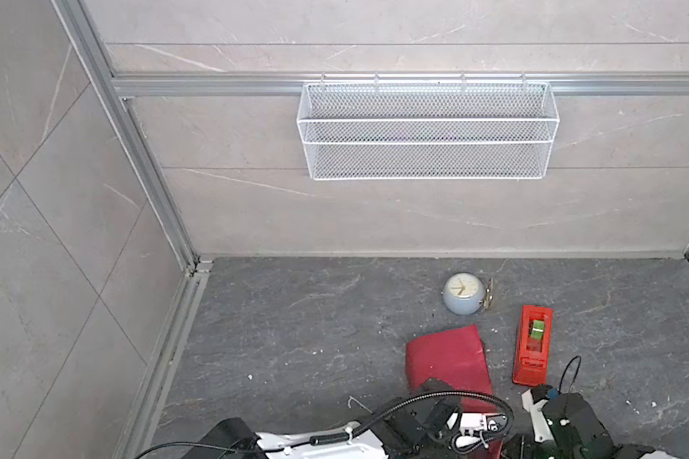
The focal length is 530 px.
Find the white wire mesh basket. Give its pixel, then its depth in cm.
(337, 139), 95.2 cm
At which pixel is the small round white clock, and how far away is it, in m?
(463, 293), 1.110 m
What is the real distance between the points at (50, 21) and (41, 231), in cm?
33.0
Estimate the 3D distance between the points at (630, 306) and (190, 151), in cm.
95.9
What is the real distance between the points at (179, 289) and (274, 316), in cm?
28.7
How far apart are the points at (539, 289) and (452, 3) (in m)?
0.589
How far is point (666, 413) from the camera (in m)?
0.984
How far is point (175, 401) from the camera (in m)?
0.997
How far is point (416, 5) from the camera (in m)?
0.845
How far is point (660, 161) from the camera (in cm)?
107.4
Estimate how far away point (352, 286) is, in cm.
118.1
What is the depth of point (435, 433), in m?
0.724
